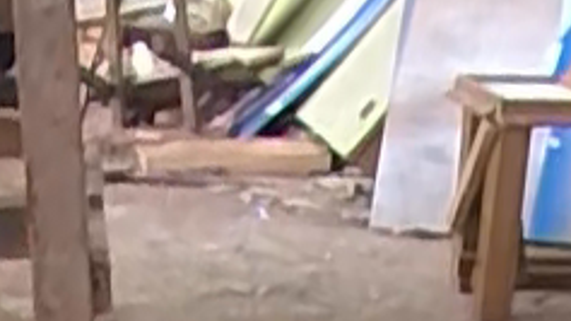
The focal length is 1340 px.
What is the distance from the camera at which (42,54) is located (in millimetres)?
1318

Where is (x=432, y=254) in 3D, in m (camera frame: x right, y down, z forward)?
(0.235, 0.151, 2.160)

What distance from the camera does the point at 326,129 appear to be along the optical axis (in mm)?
2803

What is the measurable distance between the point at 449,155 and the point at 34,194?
126.1 centimetres

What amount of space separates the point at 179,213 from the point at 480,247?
811mm

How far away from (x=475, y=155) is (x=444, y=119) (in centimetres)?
52.7

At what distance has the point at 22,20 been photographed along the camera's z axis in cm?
132.4

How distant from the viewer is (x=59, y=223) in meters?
1.35

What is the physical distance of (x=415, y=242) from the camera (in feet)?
7.33

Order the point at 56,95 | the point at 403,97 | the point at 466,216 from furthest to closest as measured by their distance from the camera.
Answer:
the point at 403,97 > the point at 466,216 > the point at 56,95

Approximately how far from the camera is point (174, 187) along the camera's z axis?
2.66 m

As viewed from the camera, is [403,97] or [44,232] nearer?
[44,232]

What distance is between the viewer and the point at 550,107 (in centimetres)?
184.7

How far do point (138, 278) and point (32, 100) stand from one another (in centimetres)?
70.2

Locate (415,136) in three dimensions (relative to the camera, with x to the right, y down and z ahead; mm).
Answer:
(244, -45, 2532)

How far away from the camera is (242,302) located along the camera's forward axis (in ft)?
6.28

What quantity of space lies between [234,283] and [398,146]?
77.0 centimetres

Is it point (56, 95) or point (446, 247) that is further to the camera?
point (446, 247)

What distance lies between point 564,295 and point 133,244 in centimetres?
65.0

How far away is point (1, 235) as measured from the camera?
1.29 m

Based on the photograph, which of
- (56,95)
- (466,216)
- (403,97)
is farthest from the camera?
(403,97)

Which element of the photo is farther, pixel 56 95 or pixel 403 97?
pixel 403 97

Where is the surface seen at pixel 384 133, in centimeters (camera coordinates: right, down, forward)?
(18.8, -5.1, 257.2)
